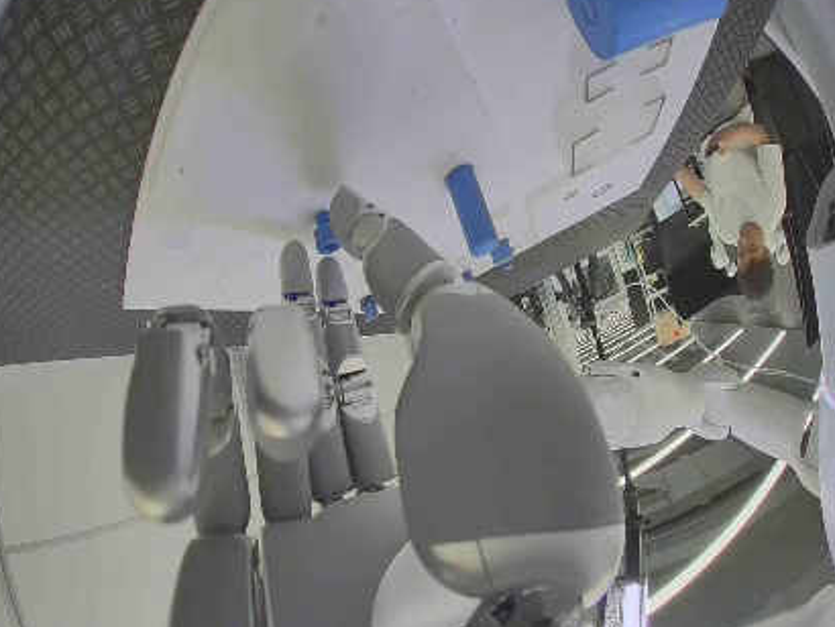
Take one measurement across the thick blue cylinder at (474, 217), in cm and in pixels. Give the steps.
Real size ≈ 4.1 cm
Endpoints: (457, 168), (487, 253)
Size in the image = √((487 - 457)² + (253 - 168)²) = 90 px
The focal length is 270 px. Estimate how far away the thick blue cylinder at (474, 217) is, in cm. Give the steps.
Depth = focal length × real size / size in the image = 270 × 4.1 / 90 = 12.3 cm
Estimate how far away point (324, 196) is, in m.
0.136
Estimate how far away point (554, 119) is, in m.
0.126
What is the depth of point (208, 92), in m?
0.064
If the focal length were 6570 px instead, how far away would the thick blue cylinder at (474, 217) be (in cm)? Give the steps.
Depth = focal length × real size / size in the image = 6570 × 4.1 / 90 = 299.3 cm
